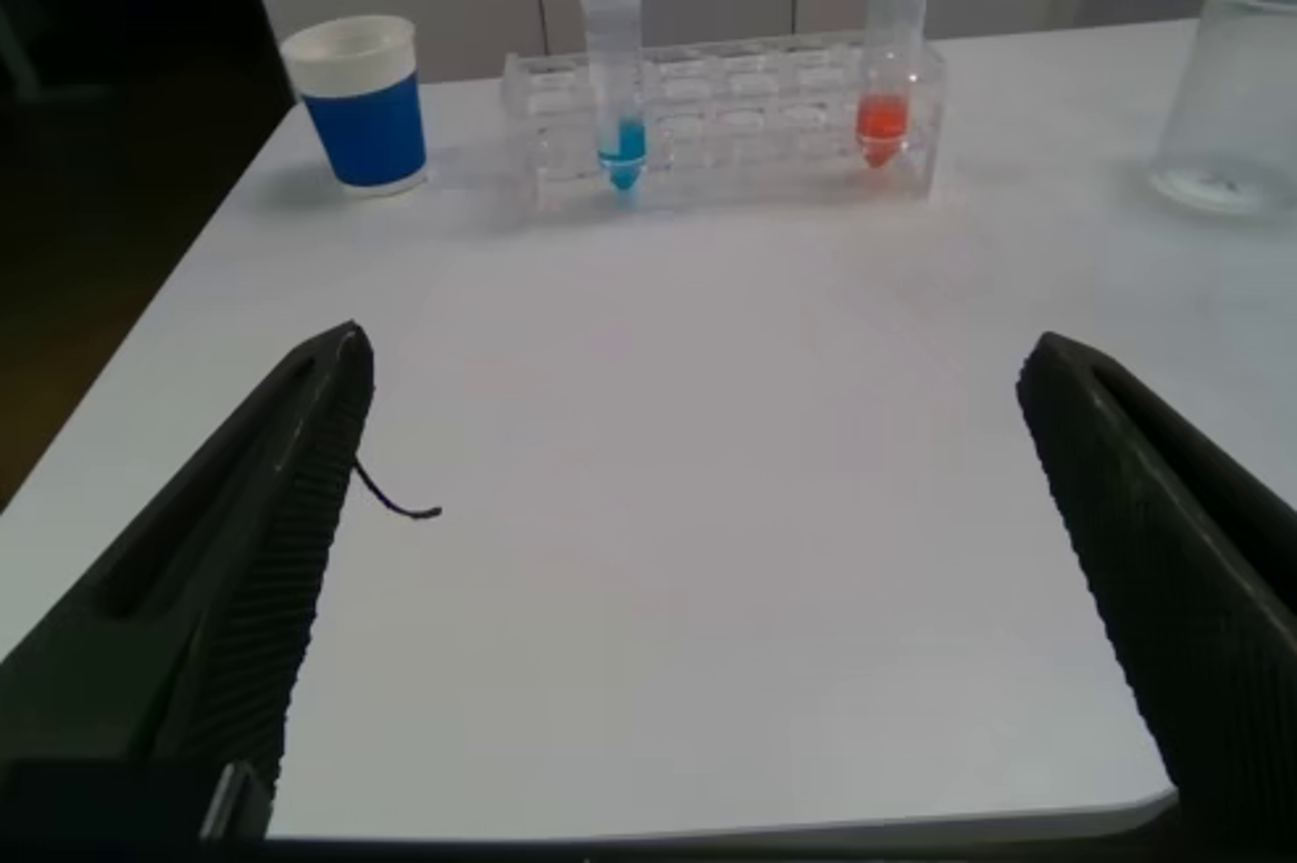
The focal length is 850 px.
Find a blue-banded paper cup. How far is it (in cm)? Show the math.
Location: (348, 56)
Edge pixels: (346, 20), (362, 193)
Size in pixels = √((362 - 346)² + (193 - 20)²) = 174 px
Physical size ≈ 10.6 cm
Depth = focal length × physical size / size in pixels = 850 × 10.6 / 174 = 51.8 cm
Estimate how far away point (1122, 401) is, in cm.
9.9
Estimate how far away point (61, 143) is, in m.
2.76
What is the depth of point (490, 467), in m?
0.35
